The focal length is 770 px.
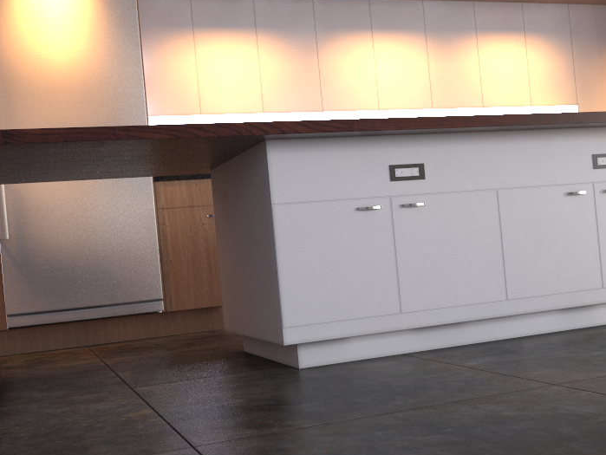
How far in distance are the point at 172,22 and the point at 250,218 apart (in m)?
2.86

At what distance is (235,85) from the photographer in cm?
576

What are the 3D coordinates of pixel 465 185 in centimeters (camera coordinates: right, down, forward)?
(69, -18, 330)

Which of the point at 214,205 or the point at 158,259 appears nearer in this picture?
the point at 214,205

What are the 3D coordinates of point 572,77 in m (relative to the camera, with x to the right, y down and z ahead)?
(2.37, -1.32, 6.86)

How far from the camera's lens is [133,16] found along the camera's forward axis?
194 inches

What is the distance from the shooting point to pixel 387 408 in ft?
7.08

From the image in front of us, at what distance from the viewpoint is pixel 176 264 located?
4965 mm

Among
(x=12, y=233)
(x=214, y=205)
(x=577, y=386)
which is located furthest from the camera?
(x=12, y=233)

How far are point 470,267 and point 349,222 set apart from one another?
1.93ft

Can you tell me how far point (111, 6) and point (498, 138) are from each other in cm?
274

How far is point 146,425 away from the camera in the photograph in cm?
220

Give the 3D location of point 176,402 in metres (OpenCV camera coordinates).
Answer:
(-0.42, 0.58, 2.53)

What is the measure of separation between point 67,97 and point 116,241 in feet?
3.07

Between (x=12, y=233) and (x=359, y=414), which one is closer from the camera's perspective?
(x=359, y=414)

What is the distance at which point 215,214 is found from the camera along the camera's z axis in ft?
12.5

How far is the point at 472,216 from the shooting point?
3305mm

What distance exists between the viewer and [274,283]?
303cm

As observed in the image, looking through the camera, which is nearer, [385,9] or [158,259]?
[158,259]

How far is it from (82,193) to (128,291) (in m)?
0.67

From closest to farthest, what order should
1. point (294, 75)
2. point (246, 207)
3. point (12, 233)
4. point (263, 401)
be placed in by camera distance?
1. point (263, 401)
2. point (246, 207)
3. point (12, 233)
4. point (294, 75)

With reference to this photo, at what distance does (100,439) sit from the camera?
6.79ft

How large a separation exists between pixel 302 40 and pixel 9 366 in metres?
3.31
